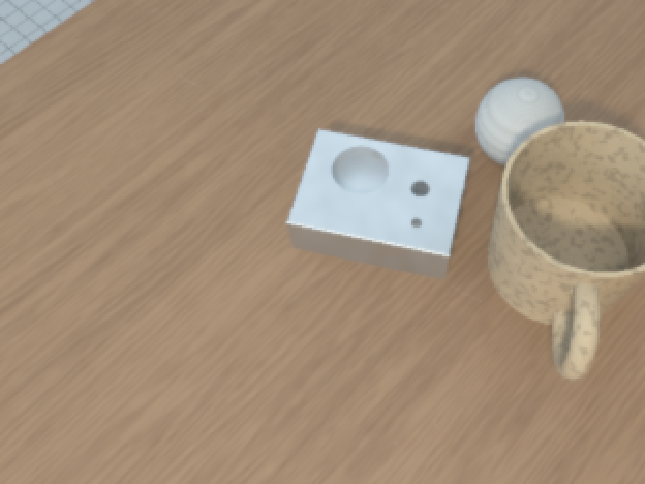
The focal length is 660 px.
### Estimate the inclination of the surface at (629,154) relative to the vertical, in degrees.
3

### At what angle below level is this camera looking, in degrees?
61

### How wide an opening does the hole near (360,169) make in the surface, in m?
0.027

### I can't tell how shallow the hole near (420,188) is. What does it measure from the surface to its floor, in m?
0.010

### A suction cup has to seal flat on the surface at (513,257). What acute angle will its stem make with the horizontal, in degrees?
3

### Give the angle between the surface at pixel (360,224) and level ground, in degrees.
1

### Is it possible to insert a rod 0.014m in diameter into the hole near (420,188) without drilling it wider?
No.

